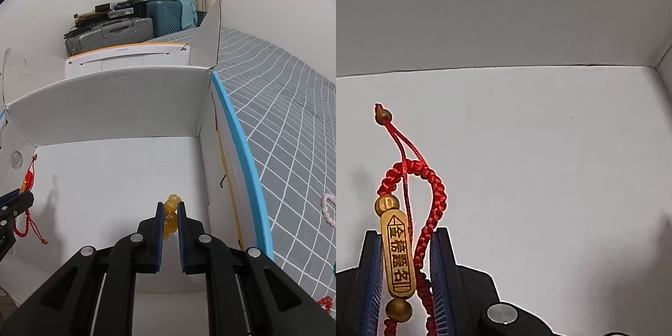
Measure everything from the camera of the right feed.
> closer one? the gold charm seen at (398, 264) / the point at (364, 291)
The point at (364, 291).
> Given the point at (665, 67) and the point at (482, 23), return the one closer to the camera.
The point at (482, 23).
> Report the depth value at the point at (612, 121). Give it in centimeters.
25.8 cm.
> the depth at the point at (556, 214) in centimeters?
21.7 cm.
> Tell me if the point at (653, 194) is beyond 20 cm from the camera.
Yes.
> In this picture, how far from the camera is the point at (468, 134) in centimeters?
22.4 cm.
